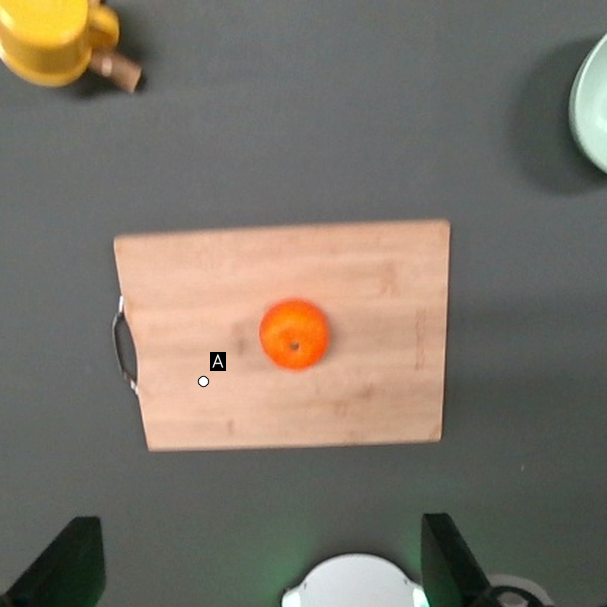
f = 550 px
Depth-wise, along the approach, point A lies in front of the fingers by 42 centimetres.
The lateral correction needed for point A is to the left.
